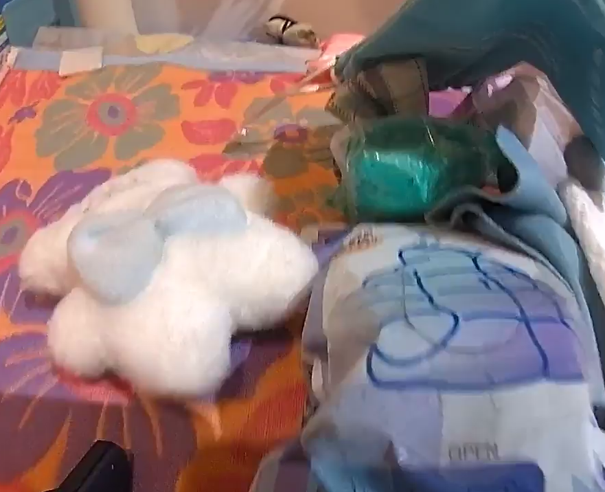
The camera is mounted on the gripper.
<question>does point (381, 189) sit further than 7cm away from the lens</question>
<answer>yes</answer>
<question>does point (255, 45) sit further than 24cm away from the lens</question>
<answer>yes</answer>
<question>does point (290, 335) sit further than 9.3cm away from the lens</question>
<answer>yes</answer>
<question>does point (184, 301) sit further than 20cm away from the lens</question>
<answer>no</answer>
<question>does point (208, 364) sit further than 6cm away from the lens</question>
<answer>yes</answer>
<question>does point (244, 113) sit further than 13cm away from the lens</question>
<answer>yes</answer>
